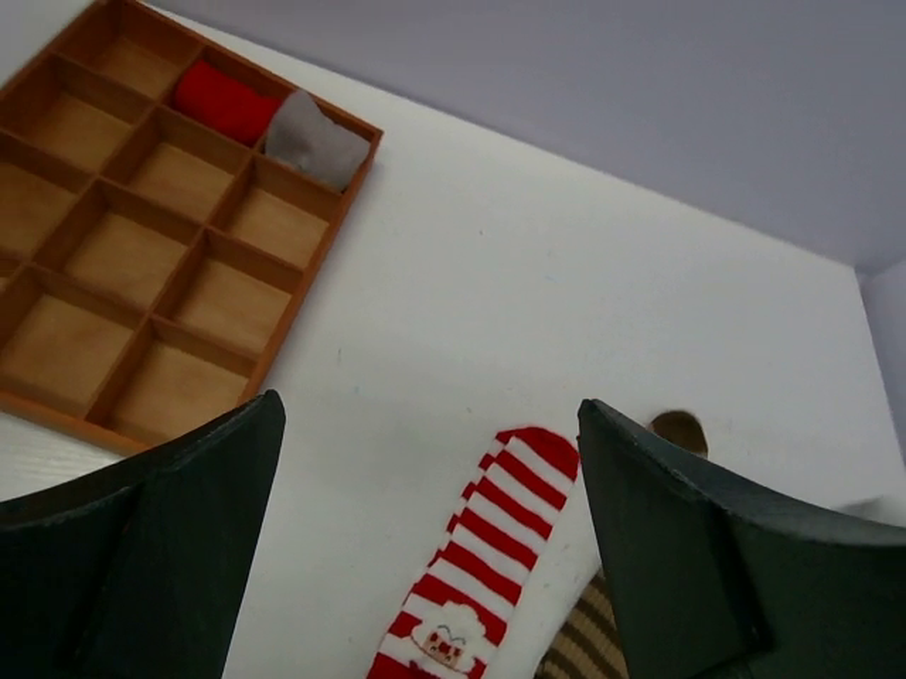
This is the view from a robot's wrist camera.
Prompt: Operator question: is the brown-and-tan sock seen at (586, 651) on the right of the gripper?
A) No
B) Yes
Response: B)

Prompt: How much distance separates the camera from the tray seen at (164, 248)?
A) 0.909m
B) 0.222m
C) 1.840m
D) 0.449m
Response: D)

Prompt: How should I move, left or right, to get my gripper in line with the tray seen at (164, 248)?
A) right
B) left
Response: B)

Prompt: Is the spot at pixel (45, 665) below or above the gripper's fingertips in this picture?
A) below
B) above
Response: A)

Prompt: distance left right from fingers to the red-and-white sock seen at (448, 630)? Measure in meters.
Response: 0.004m to the right

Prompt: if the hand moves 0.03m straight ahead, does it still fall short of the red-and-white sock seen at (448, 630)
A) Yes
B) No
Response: B)

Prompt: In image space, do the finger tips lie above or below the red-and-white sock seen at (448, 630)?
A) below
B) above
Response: B)

